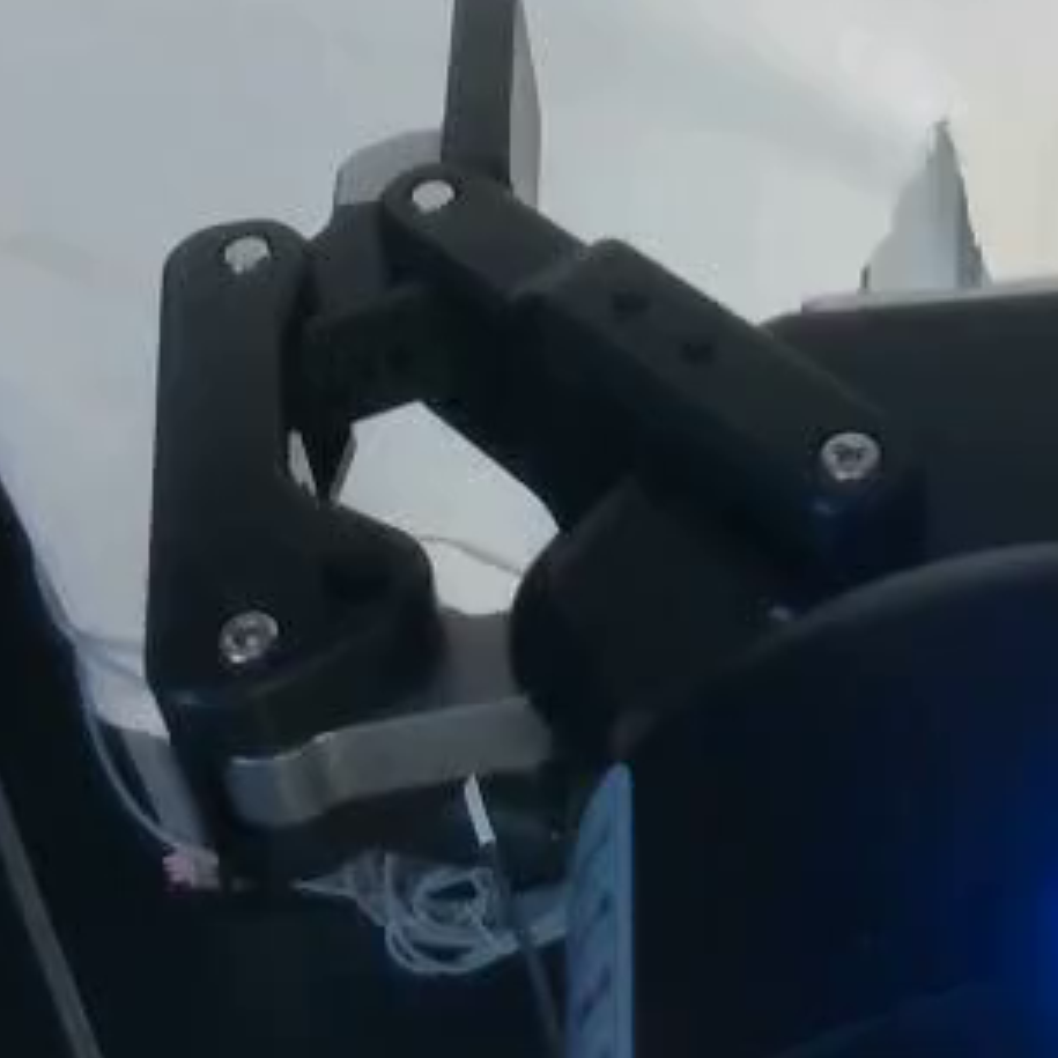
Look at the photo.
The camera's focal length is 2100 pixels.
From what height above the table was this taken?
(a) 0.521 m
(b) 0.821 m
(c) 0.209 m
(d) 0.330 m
a
